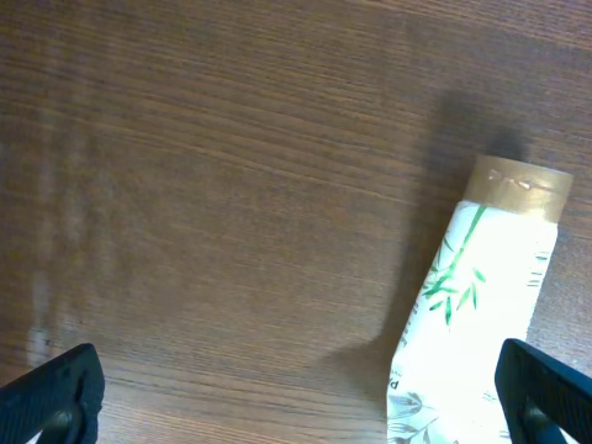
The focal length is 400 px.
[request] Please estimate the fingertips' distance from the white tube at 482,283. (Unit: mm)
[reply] Distance is 147 millimetres.
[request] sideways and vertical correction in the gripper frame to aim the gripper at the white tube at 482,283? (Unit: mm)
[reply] The gripper should go 95 millimetres right and 47 millimetres down.
